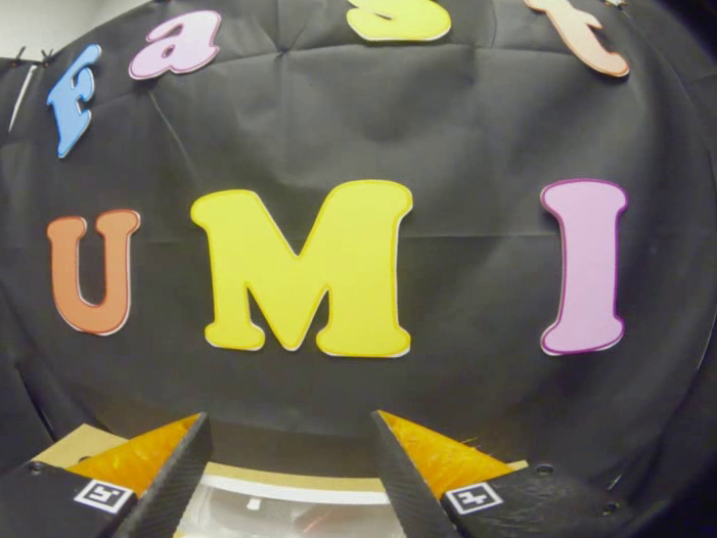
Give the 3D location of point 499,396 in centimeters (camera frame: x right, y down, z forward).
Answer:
(24.9, 23.6, 47.8)

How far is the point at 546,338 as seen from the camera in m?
0.447

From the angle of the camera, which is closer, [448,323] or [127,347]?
[448,323]

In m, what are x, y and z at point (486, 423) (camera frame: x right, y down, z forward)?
(0.241, 0.303, 0.489)

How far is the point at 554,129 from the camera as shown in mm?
423

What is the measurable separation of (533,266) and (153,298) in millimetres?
658

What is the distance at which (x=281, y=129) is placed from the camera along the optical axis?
0.470m

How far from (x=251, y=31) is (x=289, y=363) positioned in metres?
0.724

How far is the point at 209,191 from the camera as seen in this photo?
1.606 ft

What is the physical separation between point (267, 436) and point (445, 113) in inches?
28.11

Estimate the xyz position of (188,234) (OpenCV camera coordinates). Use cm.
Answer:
(-28.9, -6.9, 50.3)

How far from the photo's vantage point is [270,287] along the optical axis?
0.499 m

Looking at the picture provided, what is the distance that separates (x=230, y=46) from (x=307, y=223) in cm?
44.7

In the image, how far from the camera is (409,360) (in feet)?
1.609

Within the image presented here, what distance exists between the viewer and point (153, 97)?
47.9 cm

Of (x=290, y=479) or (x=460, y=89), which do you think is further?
(x=290, y=479)

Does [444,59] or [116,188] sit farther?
[116,188]

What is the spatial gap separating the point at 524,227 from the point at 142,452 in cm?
51.7

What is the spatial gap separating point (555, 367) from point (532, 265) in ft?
0.666

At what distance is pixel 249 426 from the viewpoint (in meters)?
0.532

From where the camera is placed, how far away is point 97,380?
0.553 meters
